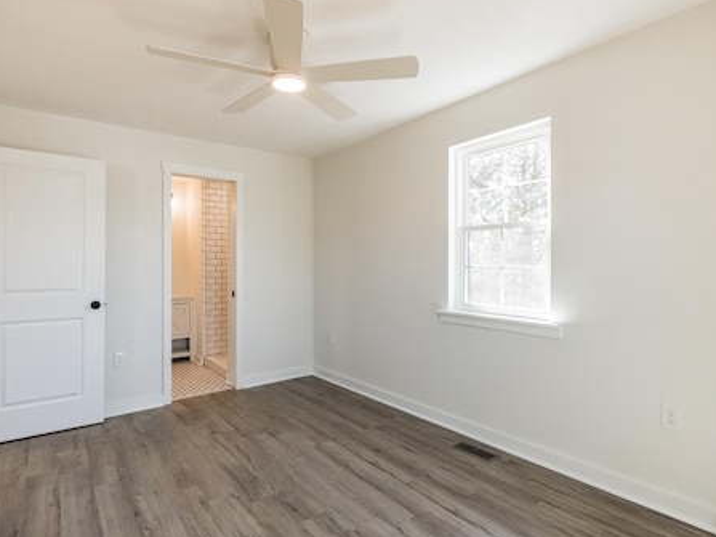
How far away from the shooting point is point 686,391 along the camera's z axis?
2.10 meters

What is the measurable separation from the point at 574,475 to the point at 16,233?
13.5 feet

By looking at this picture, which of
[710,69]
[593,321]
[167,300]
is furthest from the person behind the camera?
[167,300]

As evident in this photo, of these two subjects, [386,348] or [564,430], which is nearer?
[564,430]

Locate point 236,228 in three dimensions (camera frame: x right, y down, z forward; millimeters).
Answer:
(-1260, -414, 4322)

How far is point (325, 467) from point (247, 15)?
260 centimetres

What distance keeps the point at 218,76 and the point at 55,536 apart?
263 centimetres

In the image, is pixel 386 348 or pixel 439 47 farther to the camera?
pixel 386 348

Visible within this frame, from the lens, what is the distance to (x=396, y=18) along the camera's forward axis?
6.70 feet

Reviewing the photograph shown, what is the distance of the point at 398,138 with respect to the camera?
3739 mm

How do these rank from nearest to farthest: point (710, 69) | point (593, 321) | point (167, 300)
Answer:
point (710, 69) → point (593, 321) → point (167, 300)

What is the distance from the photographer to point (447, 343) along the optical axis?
3.33 m

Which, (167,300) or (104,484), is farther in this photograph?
(167,300)

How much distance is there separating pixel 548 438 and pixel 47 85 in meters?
4.02

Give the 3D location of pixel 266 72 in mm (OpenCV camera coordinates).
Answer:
(-423, -903, 1920)

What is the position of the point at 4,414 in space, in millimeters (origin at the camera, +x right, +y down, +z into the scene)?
(-2561, 1052, 3036)

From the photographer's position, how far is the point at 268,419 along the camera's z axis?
11.5ft

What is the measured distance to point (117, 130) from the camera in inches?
142

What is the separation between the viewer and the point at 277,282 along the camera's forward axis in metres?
4.62

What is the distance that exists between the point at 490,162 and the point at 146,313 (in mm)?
3199

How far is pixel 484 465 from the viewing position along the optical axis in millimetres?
2709

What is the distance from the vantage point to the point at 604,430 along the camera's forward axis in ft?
7.92

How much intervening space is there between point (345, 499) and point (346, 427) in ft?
3.28
